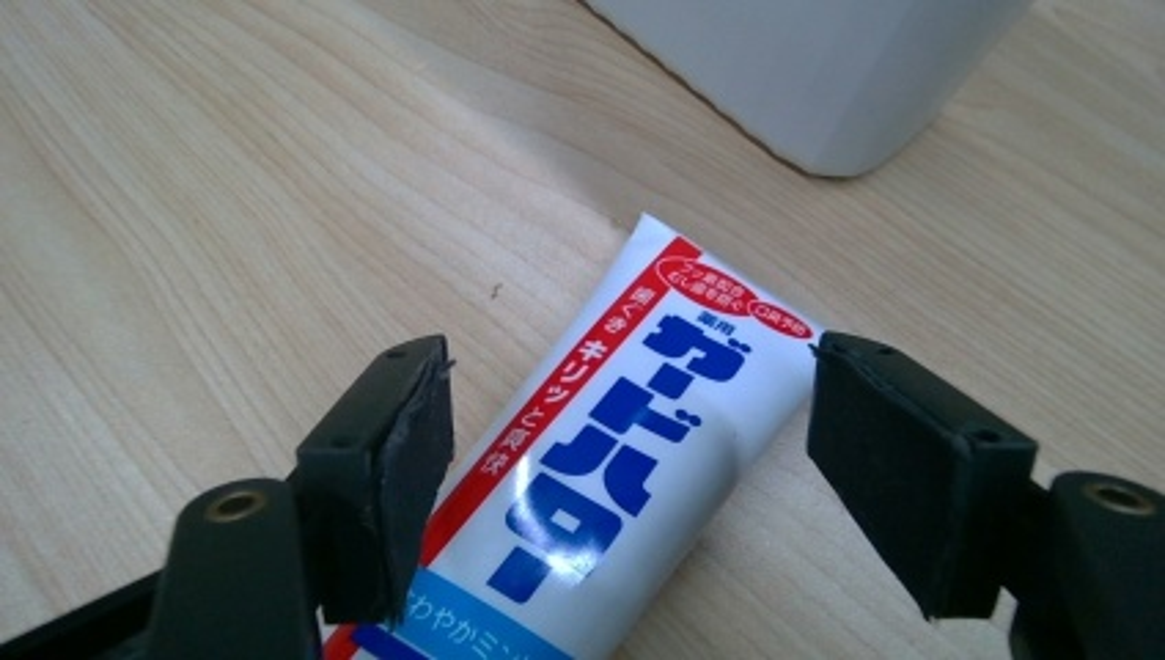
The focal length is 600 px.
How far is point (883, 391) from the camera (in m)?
0.078
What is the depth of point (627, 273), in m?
0.139
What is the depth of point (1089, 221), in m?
0.176
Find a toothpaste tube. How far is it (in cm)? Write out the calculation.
Pixel: (581, 499)
Edge pixels: (489, 430), (674, 567)
Apparent size = sqrt((674 - 489)**2 + (567 - 430)**2) = 230 px
True size ~ 4.4 cm
Distance = focal length * true size / apparent size = 600 * 4.4 / 230 = 11.5 cm
